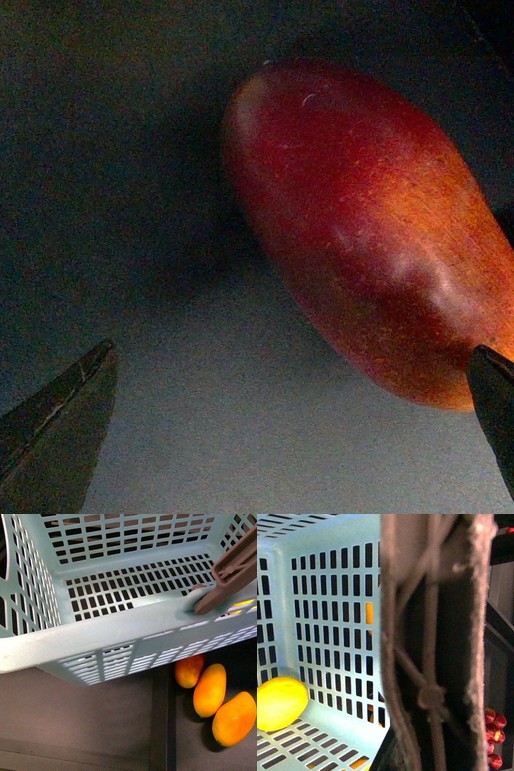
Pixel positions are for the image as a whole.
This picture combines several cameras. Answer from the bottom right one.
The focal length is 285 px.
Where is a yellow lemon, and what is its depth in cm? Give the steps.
Pixel: (277, 703)
Endpoints: (263, 683), (290, 724)
Span in the image = sqrt((290 - 263)^2 + (724 - 683)^2) = 49 px
Real span ≈ 5.6 cm
Distance = focal length * real span / span in the image = 285 * 5.6 / 49 = 32.6 cm
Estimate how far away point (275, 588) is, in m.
0.33
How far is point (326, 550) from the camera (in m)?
0.28
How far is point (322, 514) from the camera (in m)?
0.22
